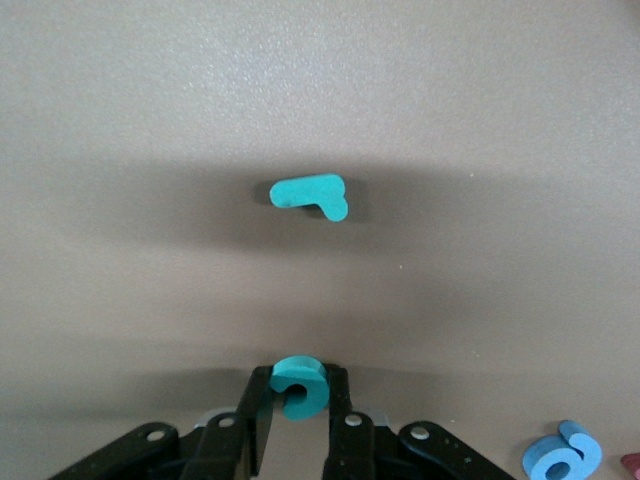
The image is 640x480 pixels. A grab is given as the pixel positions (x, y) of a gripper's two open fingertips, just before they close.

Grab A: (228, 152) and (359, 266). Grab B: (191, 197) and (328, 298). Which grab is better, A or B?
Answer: A

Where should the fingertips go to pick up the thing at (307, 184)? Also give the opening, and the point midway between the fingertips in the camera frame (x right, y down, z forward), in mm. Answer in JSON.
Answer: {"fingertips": [[251, 189], [364, 203]], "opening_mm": 40, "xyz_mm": [-5, -17, 137]}

